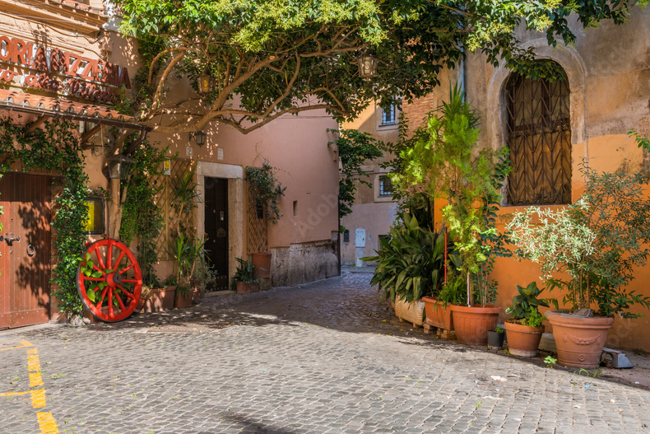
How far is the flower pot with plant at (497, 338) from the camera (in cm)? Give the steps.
Edges: (497, 325), (497, 348)
Physical size ≈ 26.8 cm
Apparent size = 348 − 325 = 23 px
Focal length ≈ 640 px
Depth = focal length × physical size / apparent size = 640 × 26.8 / 23 = 745.7 cm
